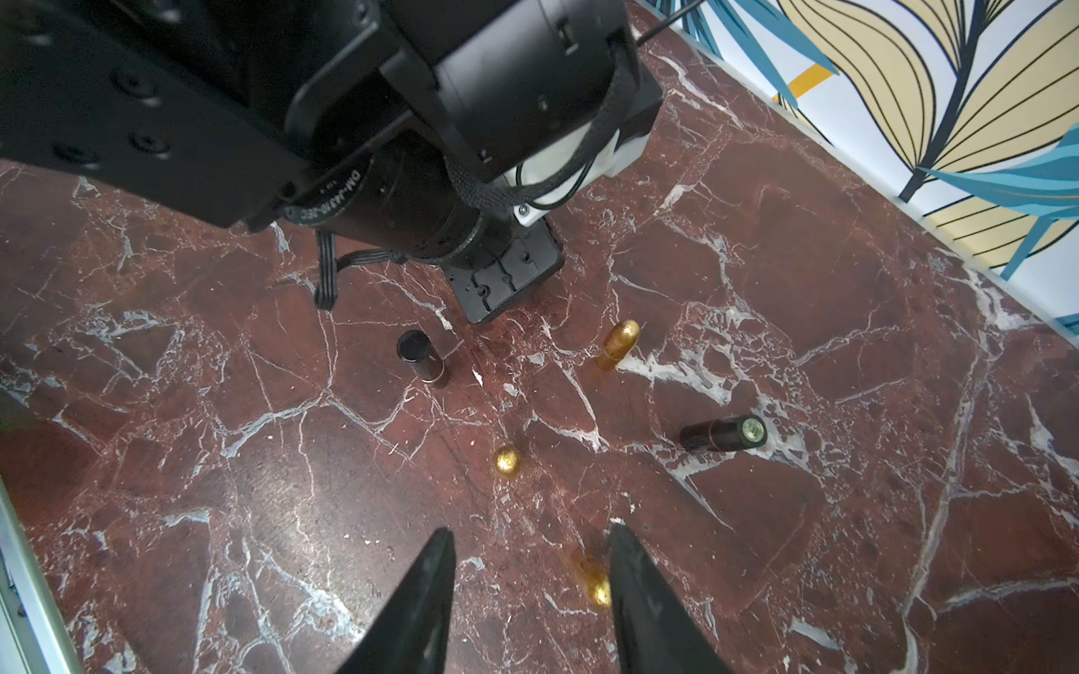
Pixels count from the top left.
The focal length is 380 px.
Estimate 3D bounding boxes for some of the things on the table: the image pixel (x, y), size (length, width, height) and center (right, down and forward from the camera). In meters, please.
dark cylindrical tube: [740, 433], [0.019, 0.018, 0.079], [0.119, 0.063, 0.261] m
dark cylindrical tube: [415, 347], [0.020, 0.018, 0.081], [-0.076, 0.020, 0.262] m
small gold object: [625, 335], [0.016, 0.014, 0.072], [0.054, 0.009, 0.279] m

